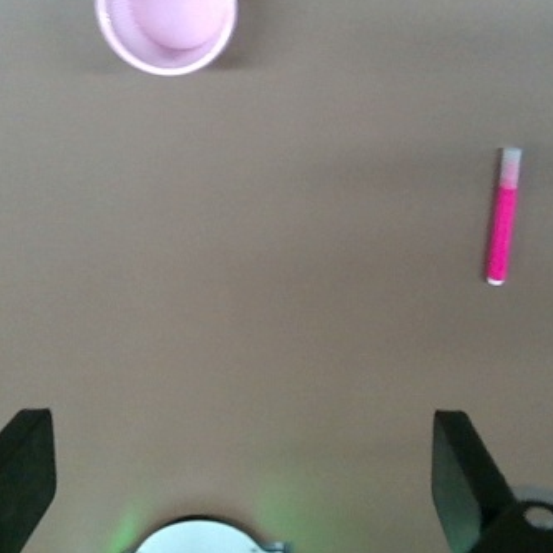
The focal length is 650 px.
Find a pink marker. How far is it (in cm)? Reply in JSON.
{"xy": [508, 158], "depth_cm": 57.0}
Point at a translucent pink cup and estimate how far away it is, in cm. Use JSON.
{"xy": [166, 2], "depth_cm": 50.9}
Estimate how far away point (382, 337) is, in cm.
63.3
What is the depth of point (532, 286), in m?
0.623
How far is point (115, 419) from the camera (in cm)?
64.8
